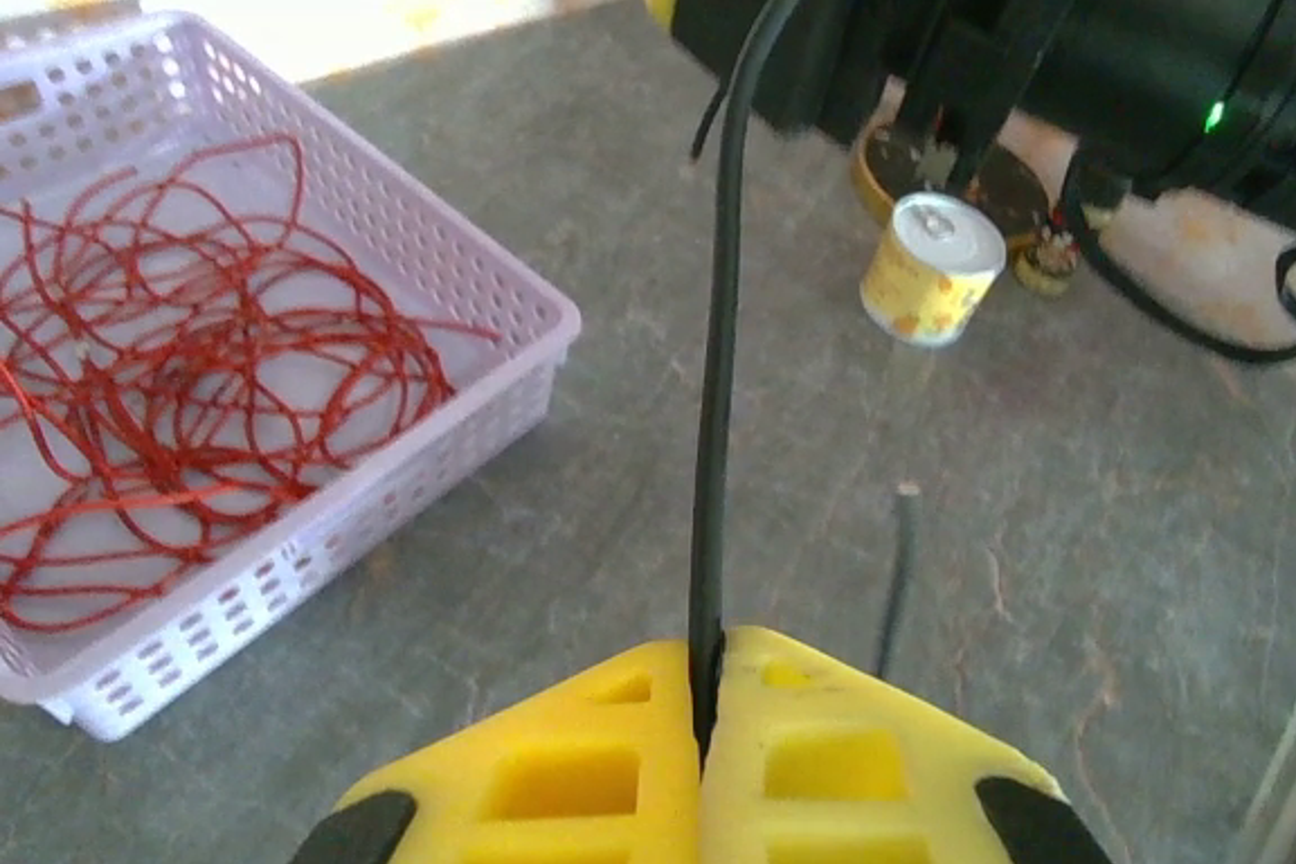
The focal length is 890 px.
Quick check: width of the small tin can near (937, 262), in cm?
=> 6.9 cm
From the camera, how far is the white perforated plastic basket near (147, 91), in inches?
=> 20.5 in
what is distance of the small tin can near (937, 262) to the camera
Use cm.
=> 53.4 cm
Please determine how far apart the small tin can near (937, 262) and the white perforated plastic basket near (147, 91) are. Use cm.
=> 48.2 cm
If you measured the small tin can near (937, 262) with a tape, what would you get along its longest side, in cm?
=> 9.7 cm
